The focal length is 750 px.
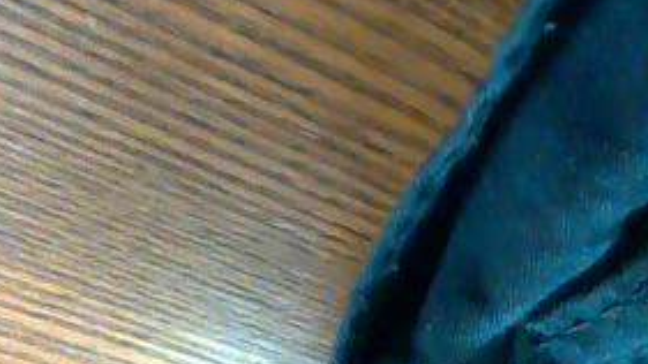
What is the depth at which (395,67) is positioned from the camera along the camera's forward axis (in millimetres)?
69

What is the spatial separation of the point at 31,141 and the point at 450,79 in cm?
3.9

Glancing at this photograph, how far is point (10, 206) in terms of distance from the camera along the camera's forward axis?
0.251 ft

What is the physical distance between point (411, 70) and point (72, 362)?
0.174 ft

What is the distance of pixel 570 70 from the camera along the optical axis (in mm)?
70

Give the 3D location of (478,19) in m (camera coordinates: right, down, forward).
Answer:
(0.014, -0.014, 0.066)

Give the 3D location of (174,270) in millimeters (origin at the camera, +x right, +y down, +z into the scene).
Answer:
(-16, 10, 82)

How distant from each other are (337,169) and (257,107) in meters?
0.01

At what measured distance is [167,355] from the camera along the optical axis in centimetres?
8.9

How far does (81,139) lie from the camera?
73 millimetres

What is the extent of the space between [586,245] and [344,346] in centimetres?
3.0

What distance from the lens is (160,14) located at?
0.216 ft

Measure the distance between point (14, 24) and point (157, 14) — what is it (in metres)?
0.01

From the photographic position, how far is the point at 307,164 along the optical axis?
74 mm

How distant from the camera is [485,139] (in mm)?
74

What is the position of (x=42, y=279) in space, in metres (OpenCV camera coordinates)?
(-0.030, 0.011, 0.082)

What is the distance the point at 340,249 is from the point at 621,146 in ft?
0.10

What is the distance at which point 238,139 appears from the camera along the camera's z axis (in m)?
0.07
